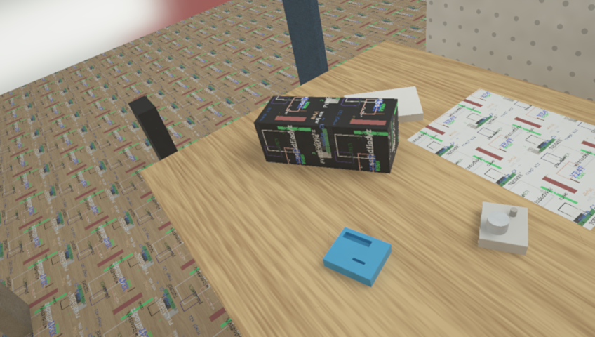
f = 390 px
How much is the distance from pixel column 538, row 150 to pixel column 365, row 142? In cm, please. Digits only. 27.3
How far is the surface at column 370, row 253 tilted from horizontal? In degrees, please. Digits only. 0
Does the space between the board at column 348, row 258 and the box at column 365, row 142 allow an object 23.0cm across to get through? Nope.
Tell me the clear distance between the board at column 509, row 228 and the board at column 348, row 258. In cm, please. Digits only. 10.9
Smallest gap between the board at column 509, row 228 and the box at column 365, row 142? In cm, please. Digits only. 14.8
